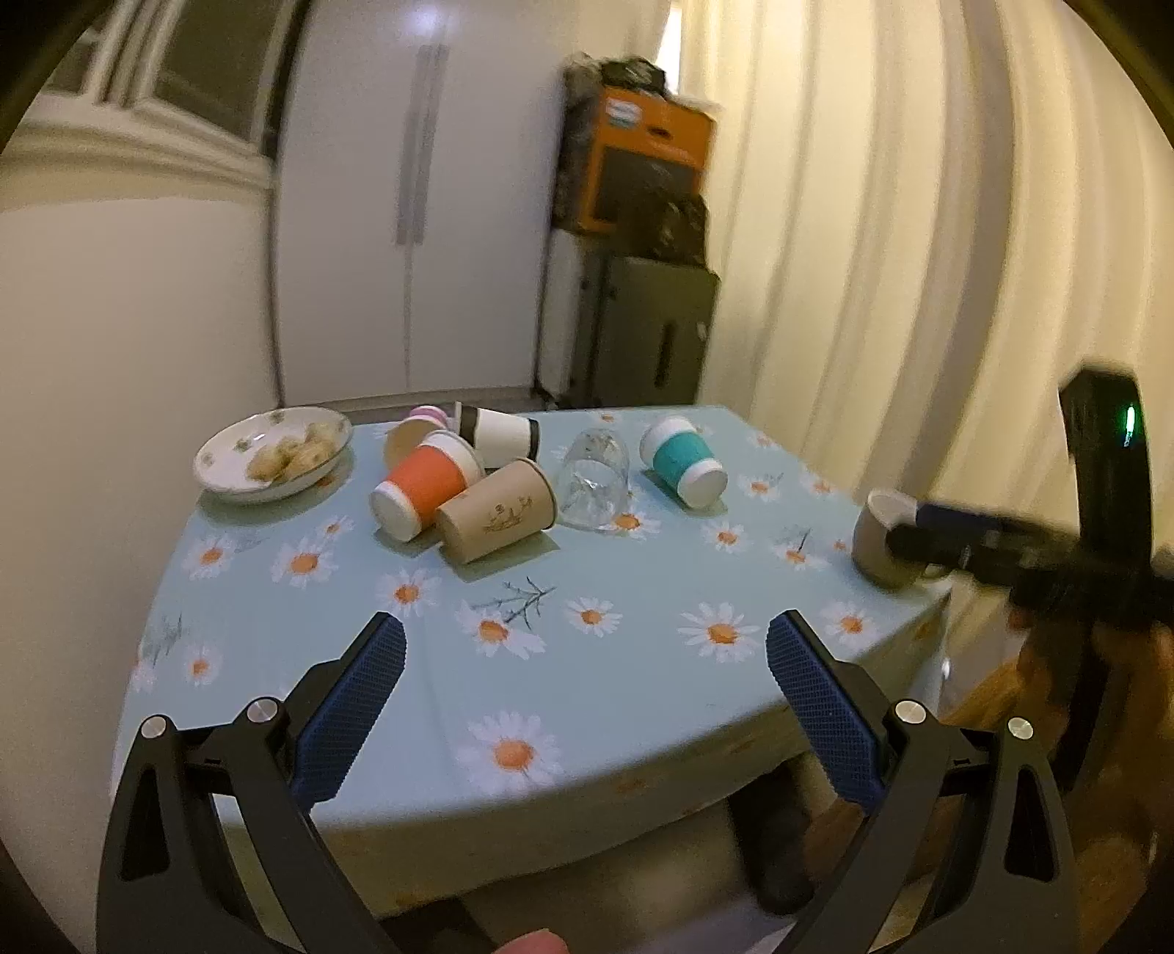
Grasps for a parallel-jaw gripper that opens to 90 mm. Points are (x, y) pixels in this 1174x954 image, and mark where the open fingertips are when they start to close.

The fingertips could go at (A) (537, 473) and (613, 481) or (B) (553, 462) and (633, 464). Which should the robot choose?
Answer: B

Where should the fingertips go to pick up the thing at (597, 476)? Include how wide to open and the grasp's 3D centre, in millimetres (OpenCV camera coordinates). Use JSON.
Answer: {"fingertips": [[555, 460], [633, 467]], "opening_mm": 83, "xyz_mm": [6, -27, 478]}

